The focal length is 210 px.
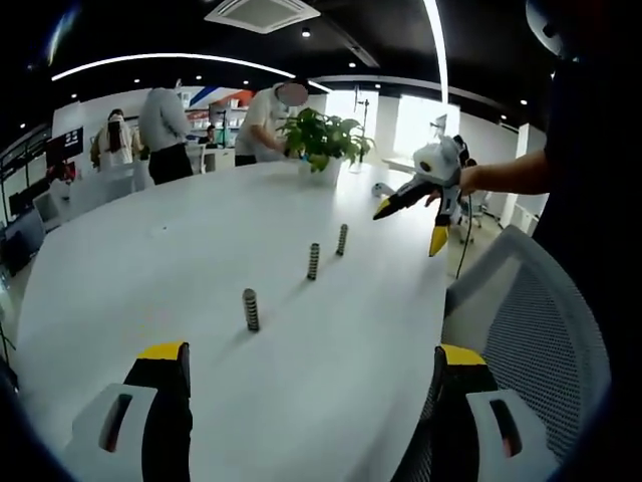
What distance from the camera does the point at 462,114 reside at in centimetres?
321.8

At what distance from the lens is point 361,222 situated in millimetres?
543

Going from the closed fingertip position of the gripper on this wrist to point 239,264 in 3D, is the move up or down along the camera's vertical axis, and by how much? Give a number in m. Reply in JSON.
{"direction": "up", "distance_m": 0.034}

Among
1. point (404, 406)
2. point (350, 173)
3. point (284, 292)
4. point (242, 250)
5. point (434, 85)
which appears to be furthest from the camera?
point (434, 85)

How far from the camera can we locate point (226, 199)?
0.630 m

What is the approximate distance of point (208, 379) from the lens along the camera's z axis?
16.3cm

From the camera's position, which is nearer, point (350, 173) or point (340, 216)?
point (340, 216)

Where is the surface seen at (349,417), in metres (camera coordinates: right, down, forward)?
(0.031, 0.153, 0.147)

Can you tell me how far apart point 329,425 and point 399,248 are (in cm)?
38.0

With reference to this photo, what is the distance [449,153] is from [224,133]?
4.147 metres

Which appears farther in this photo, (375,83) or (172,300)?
(375,83)

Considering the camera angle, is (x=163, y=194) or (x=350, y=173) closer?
(x=163, y=194)

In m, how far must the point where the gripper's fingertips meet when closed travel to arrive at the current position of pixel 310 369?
0.100

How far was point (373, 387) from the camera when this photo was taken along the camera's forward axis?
0.576 ft

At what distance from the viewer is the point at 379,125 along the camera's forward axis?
4371mm

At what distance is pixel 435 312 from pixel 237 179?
3.056 feet

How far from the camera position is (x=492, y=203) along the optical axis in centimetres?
361.7

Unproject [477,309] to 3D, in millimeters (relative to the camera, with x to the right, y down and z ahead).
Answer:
(247, 91, 242)

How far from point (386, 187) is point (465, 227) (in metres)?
3.234

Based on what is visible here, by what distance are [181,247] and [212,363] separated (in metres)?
0.271

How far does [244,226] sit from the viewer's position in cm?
46.3

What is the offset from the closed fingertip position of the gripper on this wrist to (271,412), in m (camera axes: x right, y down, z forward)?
(-0.043, 0.087, 0.031)

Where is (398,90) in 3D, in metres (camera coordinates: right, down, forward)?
(2.010, -3.825, 3.744)

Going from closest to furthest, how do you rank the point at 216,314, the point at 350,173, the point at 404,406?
the point at 404,406 < the point at 216,314 < the point at 350,173

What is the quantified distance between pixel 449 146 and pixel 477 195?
3.051m

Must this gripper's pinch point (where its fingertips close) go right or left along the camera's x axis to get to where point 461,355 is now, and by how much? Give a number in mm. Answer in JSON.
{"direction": "right", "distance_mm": 70}

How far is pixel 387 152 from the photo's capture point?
14.792ft
